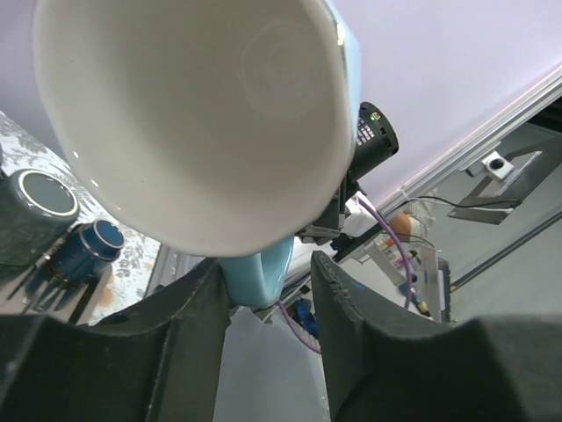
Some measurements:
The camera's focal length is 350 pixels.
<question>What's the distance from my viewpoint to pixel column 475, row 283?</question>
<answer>267cm.</answer>
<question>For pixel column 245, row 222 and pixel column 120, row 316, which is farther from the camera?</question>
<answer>Pixel column 245, row 222.</answer>
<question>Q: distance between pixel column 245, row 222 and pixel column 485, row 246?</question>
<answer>321cm.</answer>
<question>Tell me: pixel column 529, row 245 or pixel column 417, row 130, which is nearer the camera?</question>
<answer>Pixel column 417, row 130.</answer>
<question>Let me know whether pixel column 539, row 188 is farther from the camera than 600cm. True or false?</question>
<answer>False.</answer>
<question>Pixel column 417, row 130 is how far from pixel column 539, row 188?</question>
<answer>280cm.</answer>
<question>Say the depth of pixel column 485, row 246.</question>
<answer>279cm.</answer>
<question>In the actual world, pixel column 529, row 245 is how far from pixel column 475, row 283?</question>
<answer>48cm.</answer>
